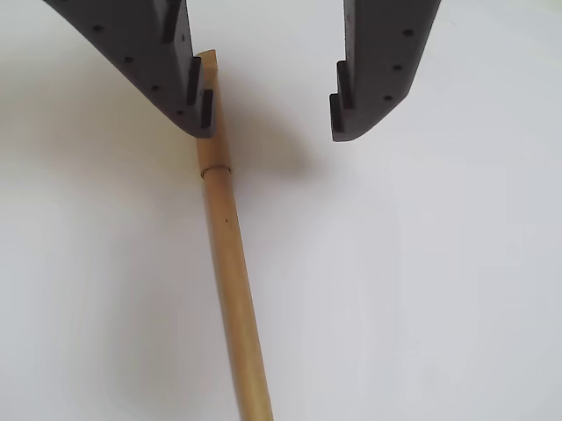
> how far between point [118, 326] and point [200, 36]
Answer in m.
~0.167 metres
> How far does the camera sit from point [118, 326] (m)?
The camera is 0.107 metres from point [118, 326].
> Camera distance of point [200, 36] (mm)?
About 129 millimetres.
